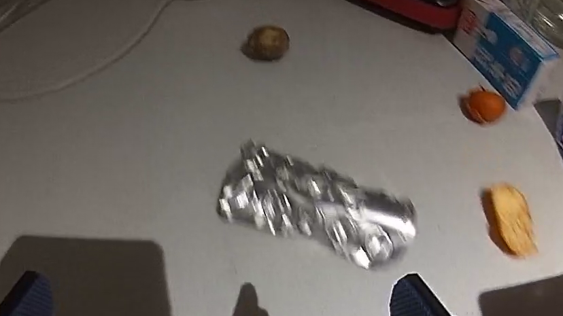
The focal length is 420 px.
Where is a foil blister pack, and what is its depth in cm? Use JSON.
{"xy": [317, 213], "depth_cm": 24.5}
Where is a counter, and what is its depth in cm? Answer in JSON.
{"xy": [106, 160], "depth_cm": 28.8}
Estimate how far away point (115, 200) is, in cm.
26.6
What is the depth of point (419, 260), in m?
0.240
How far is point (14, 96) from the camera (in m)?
0.328
